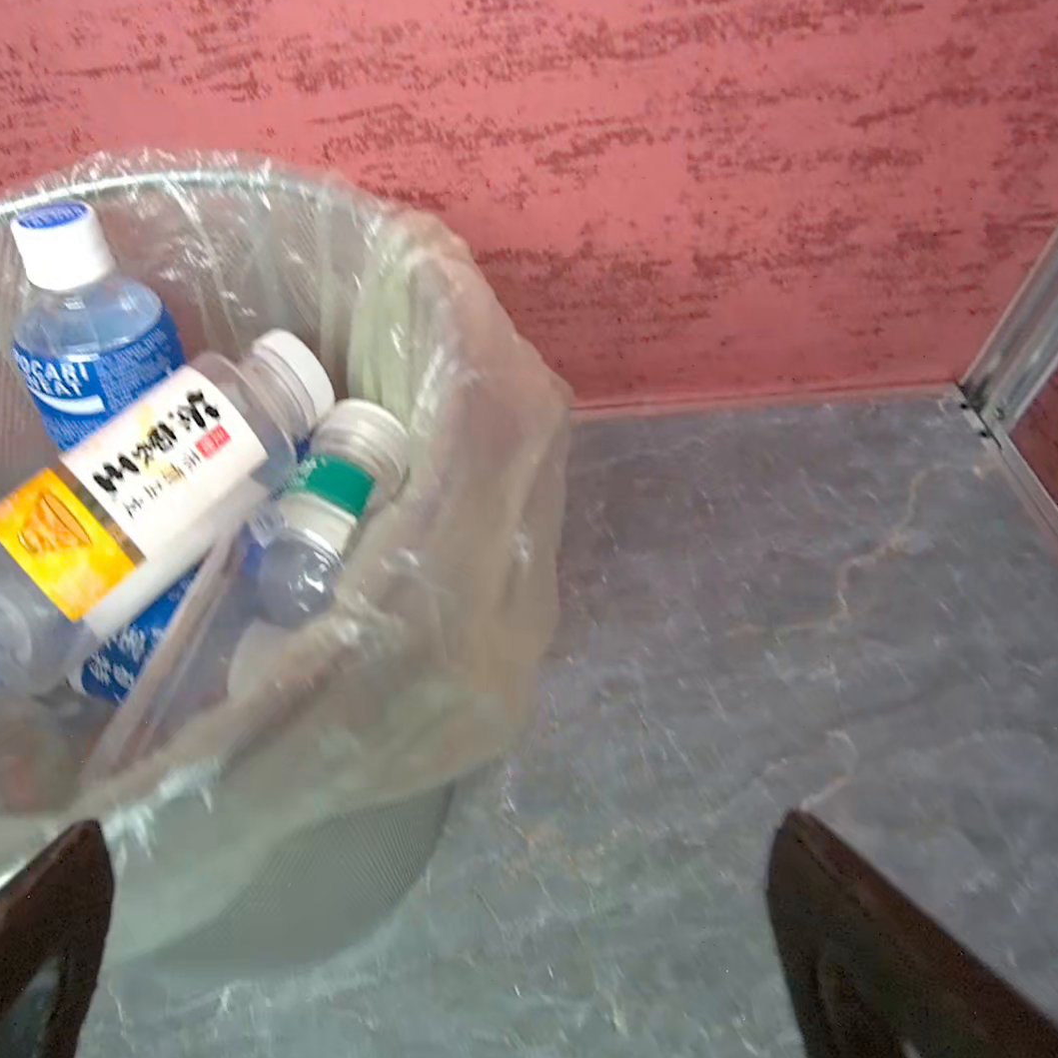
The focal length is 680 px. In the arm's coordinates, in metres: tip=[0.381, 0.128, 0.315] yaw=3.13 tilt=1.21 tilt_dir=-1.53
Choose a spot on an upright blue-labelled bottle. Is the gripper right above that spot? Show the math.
Upright blue-labelled bottle: at (94, 349)
Where the gripper would land: (517, 1048)
Gap right in the picture ≈ -0.126 m
Gap up in the picture ≈ 0.173 m
Picture right, in the arm's axes = (cos(yaw), sin(yaw)) = (cos(3.13), sin(3.13)) = (-1.000, 0.012)
Picture up, in the arm's axes = (-sin(yaw), cos(yaw)) = (-0.012, -1.000)
Move = gap right * picture right + gap up * picture up = -0.126 * (-1.000, 0.012) + 0.173 * (-0.012, -1.000) = (0.124, -0.175) m
Target = tip + move = (0.381, 0.128) + (0.124, -0.175) = (0.505, -0.047) m
Length of the move = sqrt(0.124^2 + (-0.175)^2) = 0.214 m
Lined up (within 0.02 m)? 0.214 >= 0.02, so no
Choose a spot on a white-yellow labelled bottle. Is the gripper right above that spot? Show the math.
White-yellow labelled bottle: at (127, 496)
Where the gripper would land: (517, 1048)
Gap right in the picture ≈ -0.109 m
Gap up in the picture ≈ 0.124 m
Picture right, in the arm's axes = (cos(yaw), sin(yaw)) = (cos(3.13), sin(3.13)) = (-1.000, 0.012)
Picture up, in the arm's axes = (-sin(yaw), cos(yaw)) = (-0.012, -1.000)
Move = gap right * picture right + gap up * picture up = -0.109 * (-1.000, 0.012) + 0.124 * (-0.012, -1.000) = (0.108, -0.125) m
Target = tip + move = (0.381, 0.128) + (0.108, -0.125) = (0.489, 0.003) m
Length of the move = sqrt(0.108^2 + (-0.125)^2) = 0.165 m
Lined up (within 0.02 m)? 0.165 >= 0.02, so no
